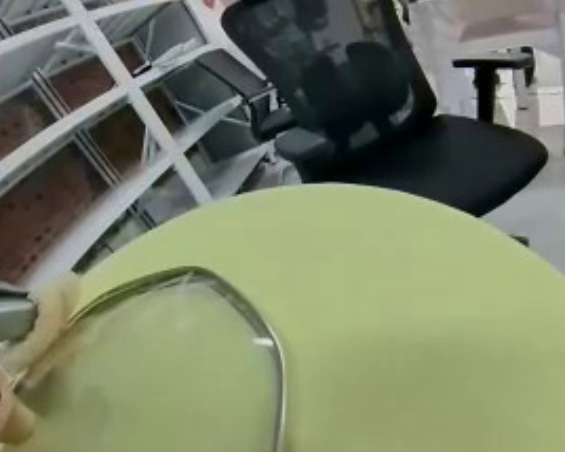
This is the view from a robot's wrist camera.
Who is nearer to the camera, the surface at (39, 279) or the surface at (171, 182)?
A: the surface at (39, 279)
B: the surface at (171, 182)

A

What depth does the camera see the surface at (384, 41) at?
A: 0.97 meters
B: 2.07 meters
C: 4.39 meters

A

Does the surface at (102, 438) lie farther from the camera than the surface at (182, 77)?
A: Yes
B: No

B

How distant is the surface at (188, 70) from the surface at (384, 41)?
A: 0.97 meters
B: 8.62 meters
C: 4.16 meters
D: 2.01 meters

D

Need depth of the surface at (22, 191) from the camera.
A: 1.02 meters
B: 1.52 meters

B

